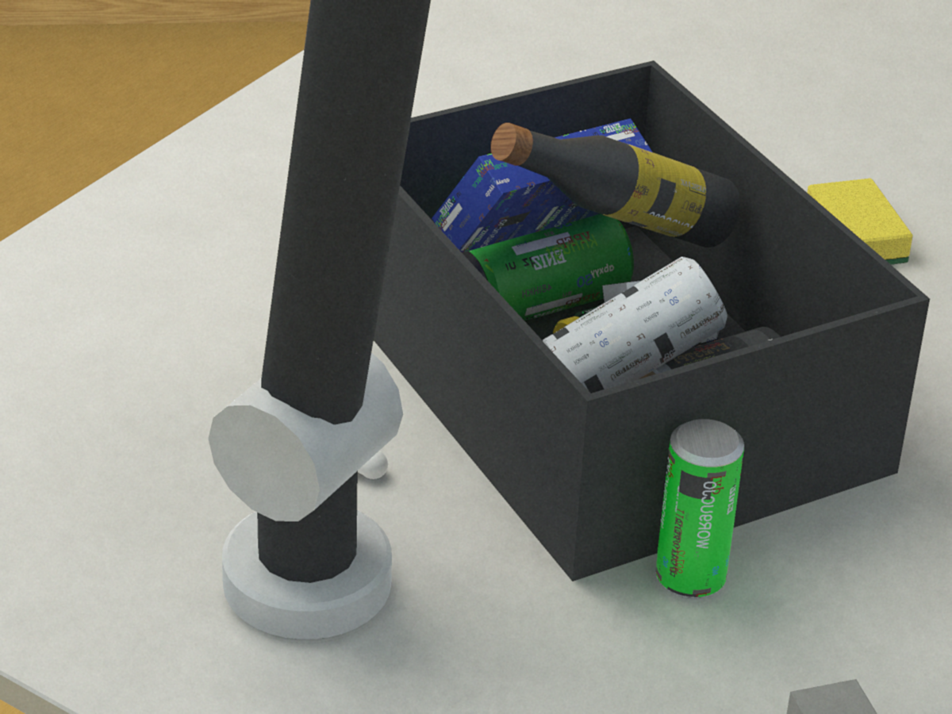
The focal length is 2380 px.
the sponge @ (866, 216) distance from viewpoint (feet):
7.0
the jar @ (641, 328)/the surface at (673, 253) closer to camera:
jar @ (641, 328)
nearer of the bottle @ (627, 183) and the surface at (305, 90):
surface at (305, 90)
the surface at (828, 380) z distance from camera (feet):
5.9
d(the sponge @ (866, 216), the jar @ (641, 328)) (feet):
1.3
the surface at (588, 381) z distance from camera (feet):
6.0
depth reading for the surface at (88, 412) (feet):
6.3
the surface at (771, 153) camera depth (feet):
7.5
